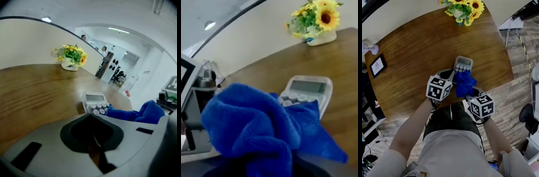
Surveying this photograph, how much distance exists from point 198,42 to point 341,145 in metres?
6.339

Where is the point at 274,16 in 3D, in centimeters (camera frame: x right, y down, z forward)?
(2.4, -35.2, 43.7)

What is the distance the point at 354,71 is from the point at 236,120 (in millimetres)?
252

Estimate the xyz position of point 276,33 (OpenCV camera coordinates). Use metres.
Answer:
(0.035, -0.286, 0.486)

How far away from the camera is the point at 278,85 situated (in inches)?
11.21

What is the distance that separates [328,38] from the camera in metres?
0.334

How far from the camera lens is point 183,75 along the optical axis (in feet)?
0.321

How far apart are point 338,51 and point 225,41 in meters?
0.581

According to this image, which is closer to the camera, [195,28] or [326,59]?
[326,59]

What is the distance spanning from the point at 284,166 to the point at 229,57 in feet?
2.182

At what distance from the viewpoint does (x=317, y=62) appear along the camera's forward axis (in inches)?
10.94

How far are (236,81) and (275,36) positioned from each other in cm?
30.9

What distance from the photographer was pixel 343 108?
0.464ft

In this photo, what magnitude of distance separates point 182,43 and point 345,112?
590.3 cm

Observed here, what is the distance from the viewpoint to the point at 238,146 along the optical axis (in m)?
0.066

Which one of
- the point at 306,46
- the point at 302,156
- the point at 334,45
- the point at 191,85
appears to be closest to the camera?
the point at 302,156

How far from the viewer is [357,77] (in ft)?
0.553

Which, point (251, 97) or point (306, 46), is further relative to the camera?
point (306, 46)

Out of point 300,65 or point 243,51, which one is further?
point 243,51

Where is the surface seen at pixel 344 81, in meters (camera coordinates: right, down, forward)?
(0.156, -0.017, 0.180)

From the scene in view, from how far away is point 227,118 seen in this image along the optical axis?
0.244ft

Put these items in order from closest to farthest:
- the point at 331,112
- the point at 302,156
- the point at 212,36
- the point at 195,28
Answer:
1. the point at 302,156
2. the point at 331,112
3. the point at 212,36
4. the point at 195,28

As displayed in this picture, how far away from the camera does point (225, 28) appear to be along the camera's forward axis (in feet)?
1.650
